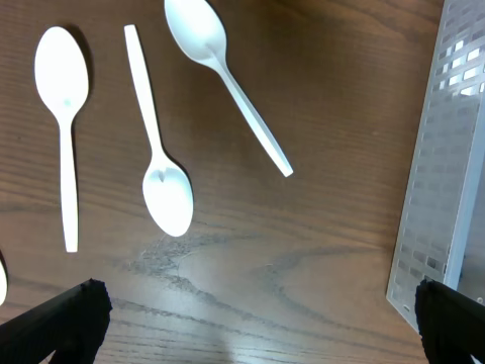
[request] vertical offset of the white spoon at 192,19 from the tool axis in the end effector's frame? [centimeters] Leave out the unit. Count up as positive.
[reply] 7.4
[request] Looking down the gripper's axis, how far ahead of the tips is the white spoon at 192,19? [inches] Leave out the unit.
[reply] 8.4
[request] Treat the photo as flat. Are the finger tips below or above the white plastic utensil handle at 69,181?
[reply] Below.
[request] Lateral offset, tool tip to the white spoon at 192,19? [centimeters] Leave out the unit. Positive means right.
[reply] -5.2
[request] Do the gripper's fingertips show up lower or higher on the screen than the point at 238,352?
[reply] Higher.
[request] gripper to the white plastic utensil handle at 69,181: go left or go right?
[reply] left
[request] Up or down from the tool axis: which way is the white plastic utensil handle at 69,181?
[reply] down
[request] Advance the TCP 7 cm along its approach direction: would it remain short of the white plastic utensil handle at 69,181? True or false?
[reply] True.
